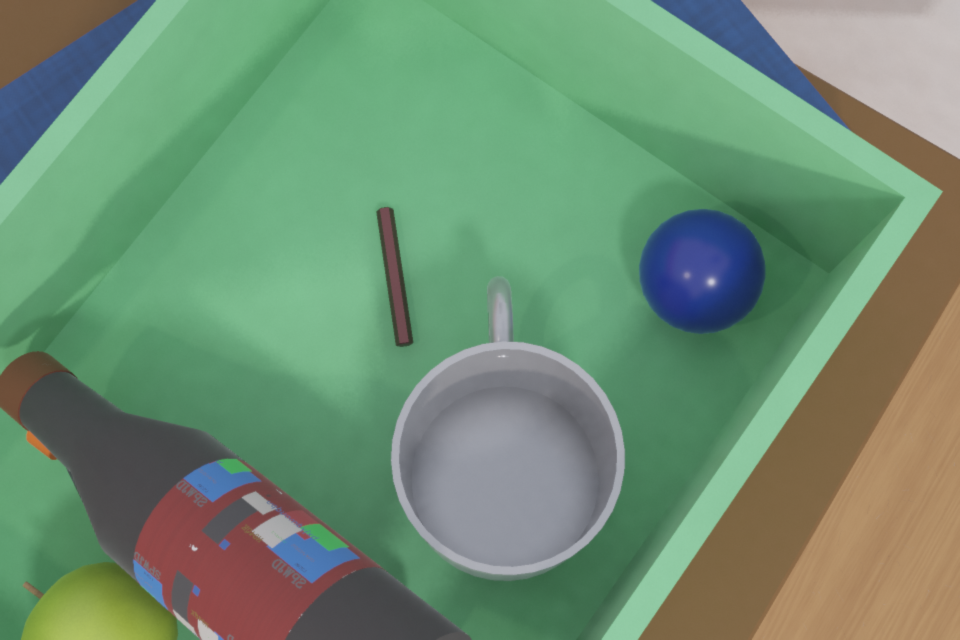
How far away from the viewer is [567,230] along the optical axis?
631 millimetres

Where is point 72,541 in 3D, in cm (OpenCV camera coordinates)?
(-18.6, 10.1, 60.0)

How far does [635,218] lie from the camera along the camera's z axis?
2.073 feet

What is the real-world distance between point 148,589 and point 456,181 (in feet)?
0.83

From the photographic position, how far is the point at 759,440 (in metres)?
0.49

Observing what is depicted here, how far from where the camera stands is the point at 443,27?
25.76 inches

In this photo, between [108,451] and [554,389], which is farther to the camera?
[554,389]

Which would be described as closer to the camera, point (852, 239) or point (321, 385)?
point (852, 239)

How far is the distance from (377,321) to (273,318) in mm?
49

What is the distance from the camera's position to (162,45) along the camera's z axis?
53.6 cm

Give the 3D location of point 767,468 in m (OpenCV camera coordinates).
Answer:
(0.134, 0.069, 0.610)

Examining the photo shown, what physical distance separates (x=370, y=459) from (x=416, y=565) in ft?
0.17

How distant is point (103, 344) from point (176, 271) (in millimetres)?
48

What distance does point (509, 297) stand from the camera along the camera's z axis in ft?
1.79

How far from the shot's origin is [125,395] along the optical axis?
2.015 ft

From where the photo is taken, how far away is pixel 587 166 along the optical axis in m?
0.64

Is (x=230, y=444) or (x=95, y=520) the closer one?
(x=95, y=520)

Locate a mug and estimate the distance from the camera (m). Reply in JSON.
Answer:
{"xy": [507, 454], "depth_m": 0.603}
